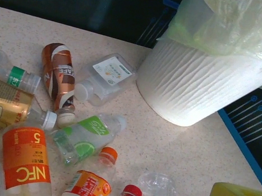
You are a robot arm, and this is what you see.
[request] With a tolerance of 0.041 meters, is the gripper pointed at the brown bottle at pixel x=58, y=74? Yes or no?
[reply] no
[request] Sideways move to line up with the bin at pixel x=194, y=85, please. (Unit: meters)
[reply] right 0.194 meters
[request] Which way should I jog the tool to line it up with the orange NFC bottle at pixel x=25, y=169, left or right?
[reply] left
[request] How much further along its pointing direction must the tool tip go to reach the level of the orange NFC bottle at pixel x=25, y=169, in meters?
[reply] ~0.137 meters
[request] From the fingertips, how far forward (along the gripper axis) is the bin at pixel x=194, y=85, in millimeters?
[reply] ~372 millimeters
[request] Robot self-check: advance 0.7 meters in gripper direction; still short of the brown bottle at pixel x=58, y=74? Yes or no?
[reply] no
